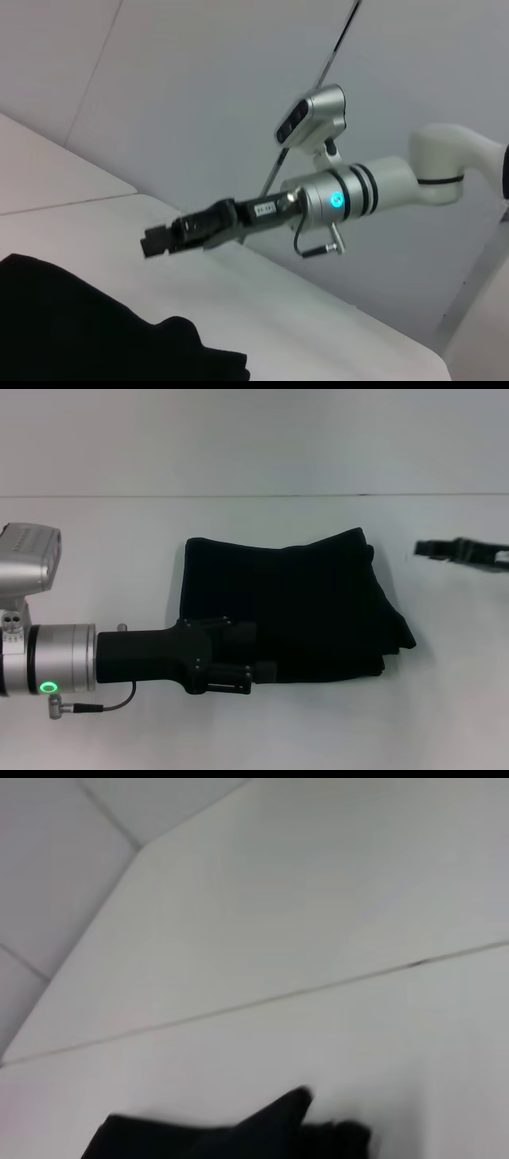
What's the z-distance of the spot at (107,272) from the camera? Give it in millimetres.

538 mm

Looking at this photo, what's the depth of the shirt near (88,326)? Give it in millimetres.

408 mm

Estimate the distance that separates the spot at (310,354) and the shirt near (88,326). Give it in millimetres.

276 mm

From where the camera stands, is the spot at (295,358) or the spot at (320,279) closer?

The spot at (295,358)

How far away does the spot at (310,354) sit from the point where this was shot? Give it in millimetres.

573 mm

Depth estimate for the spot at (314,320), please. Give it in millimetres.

684 mm

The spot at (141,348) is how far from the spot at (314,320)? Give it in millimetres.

331 mm

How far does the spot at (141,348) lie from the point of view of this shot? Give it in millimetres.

413 mm

